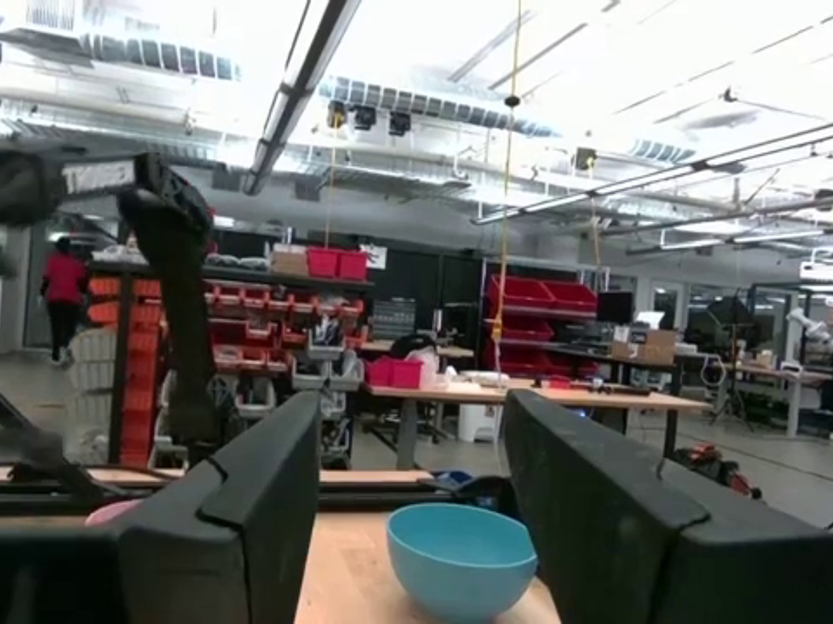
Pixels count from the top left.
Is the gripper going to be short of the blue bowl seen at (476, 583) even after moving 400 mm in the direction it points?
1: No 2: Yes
1
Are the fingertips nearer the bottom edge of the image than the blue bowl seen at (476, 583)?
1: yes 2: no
2
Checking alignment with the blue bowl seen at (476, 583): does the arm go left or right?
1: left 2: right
2
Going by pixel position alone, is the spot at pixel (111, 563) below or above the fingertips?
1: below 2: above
1
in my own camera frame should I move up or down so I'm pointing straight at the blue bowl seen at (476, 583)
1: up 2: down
2
